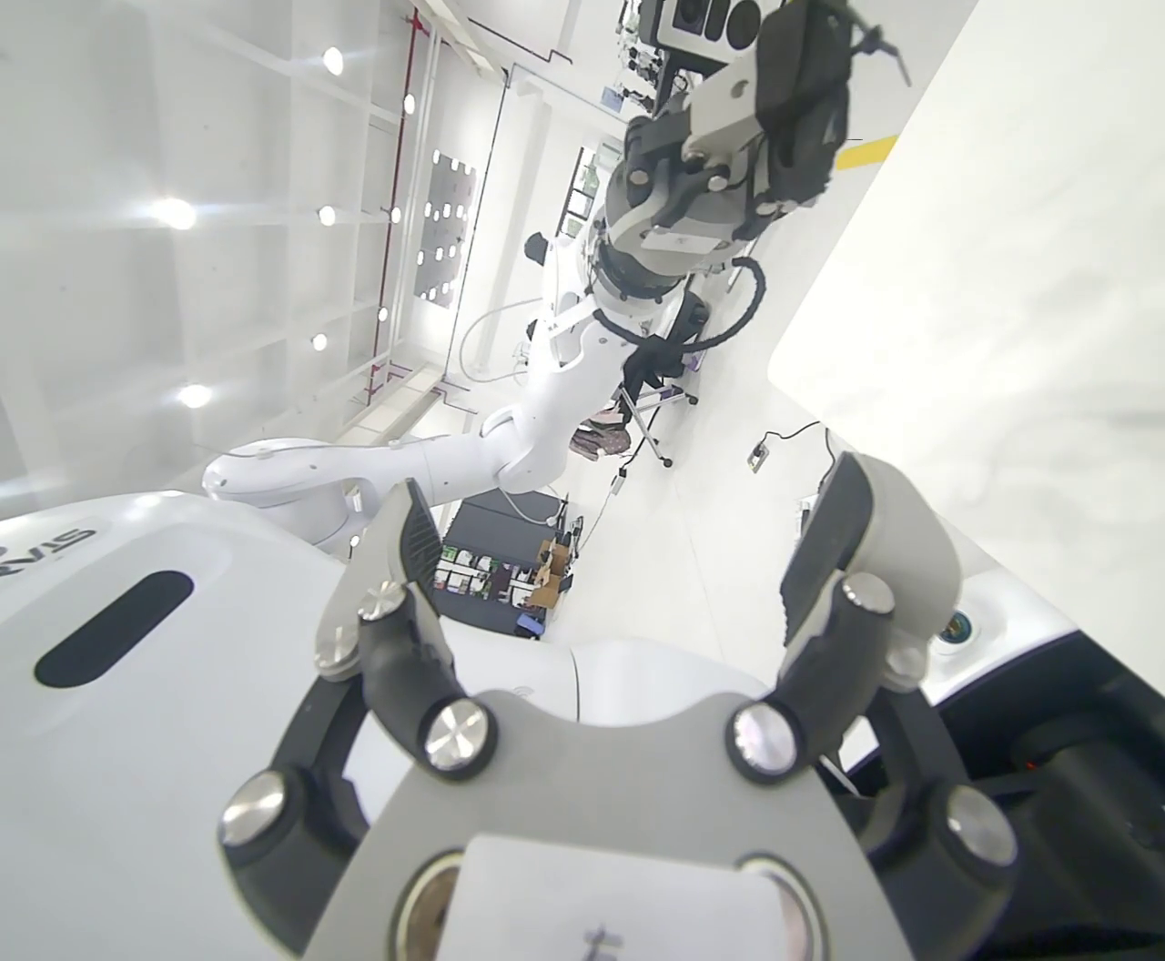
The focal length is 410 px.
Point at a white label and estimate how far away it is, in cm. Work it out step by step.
Pixel: (523, 899)
Edges: (453, 898), (779, 898)
Apparent size = 779 - 453 = 326 px
True size ≈ 3.7 cm
Depth = focal length * true size / apparent size = 410 * 3.7 / 326 = 4.7 cm
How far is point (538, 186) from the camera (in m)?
6.414
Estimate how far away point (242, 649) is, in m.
0.232
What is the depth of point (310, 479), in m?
0.422
